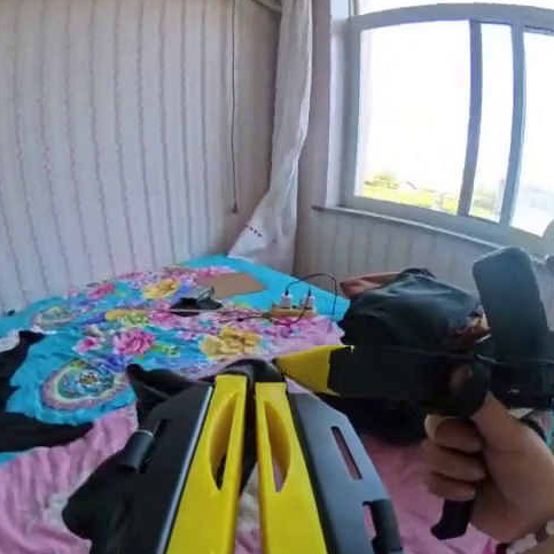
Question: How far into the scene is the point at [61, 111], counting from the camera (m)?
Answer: The point at [61, 111] sits about 1.40 meters away.

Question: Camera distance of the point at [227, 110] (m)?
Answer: Roughly 2.04 meters.

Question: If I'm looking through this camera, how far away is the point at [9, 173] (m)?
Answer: It's 1.30 meters away.

